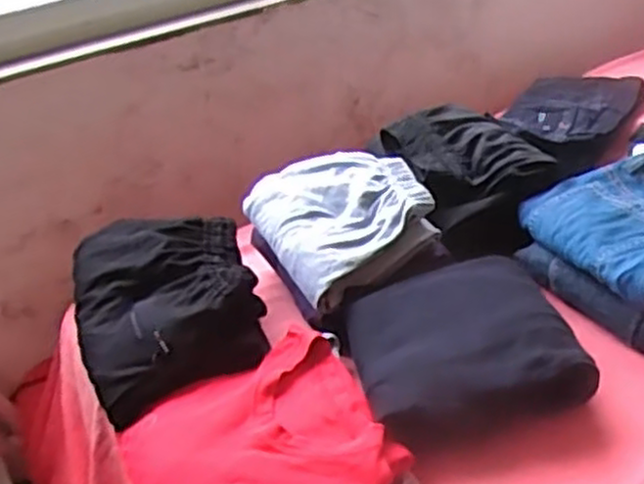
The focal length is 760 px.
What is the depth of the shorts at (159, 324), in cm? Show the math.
Edges: (118, 220), (187, 386)
Actual size ≈ 20.2 cm
Size in pixels = √((187 - 118)² + (386 - 220)²) = 180 px
Distance = focal length × actual size / size in pixels = 760 × 20.2 / 180 = 85.3 cm
